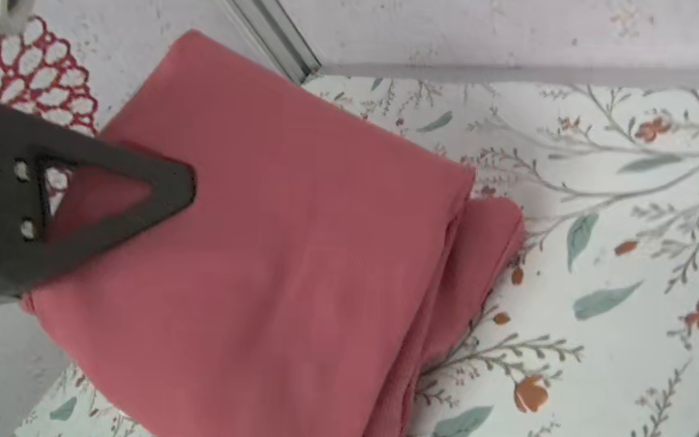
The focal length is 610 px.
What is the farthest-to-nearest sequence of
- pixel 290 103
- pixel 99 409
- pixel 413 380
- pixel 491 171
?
pixel 99 409 → pixel 491 171 → pixel 290 103 → pixel 413 380

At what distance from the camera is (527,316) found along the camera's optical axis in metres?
0.281

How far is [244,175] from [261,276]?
43mm

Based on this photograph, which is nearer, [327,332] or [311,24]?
[327,332]

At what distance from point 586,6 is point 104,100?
42.3 cm

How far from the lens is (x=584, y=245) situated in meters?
0.287

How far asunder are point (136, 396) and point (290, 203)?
0.322ft

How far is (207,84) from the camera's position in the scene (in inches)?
11.18

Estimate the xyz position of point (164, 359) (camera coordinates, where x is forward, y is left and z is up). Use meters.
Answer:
(0.246, 0.074, -0.054)

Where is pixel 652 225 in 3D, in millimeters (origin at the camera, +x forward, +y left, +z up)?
(273, -138, -4)

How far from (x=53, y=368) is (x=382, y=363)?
1.496 ft

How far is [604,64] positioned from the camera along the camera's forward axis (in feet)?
1.265

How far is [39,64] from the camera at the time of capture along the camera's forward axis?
0.545 metres

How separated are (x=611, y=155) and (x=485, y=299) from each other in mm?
96

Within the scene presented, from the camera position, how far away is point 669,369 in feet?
0.745

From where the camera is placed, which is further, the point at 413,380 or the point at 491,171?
the point at 491,171

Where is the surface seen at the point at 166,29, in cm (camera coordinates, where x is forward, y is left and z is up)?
(60.3, 17.3, 16.6)

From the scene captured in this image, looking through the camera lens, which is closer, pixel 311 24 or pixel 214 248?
pixel 214 248

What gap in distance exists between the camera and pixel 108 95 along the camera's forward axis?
1.904 ft

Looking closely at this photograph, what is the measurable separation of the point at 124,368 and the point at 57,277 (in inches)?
1.74

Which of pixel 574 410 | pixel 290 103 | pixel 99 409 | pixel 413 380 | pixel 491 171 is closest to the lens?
pixel 574 410

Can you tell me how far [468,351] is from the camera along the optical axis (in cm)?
28.8

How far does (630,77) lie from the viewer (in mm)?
352
